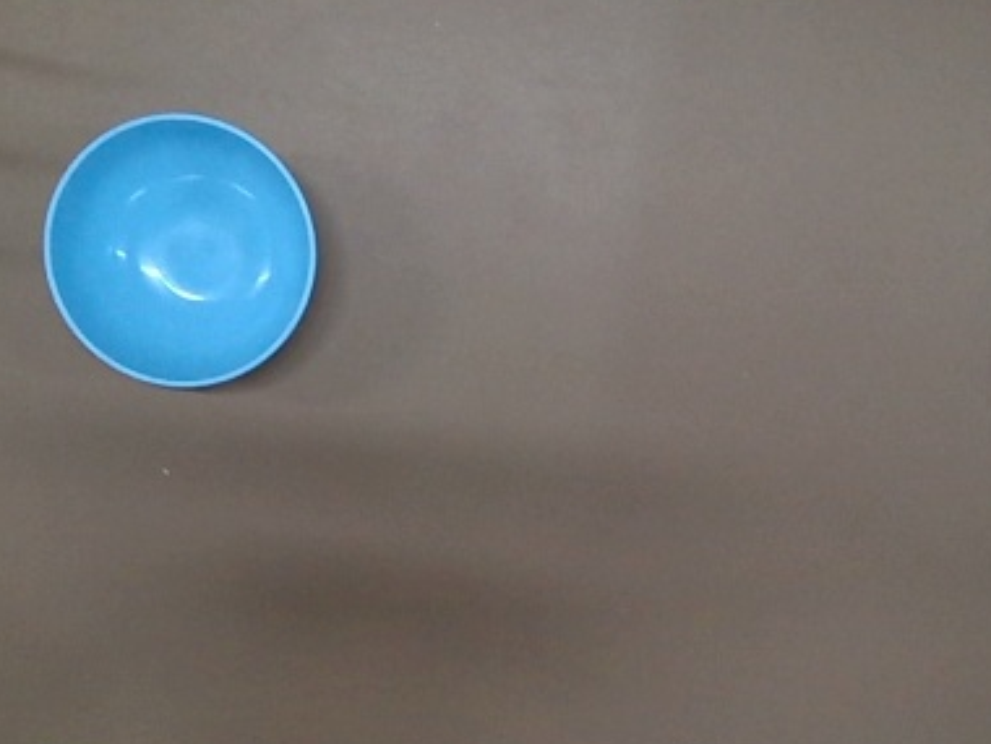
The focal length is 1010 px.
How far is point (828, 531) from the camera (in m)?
0.579
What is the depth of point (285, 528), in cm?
57.2
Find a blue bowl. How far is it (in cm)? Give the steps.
Location: (178, 236)
Opposite edges: (45, 250), (314, 250)
Apparent size = 314 − 45 = 269 px
Real size ≈ 13.4 cm
Depth = focal length × real size / apparent size = 1010 × 13.4 / 269 = 50.3 cm
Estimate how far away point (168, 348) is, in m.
0.533
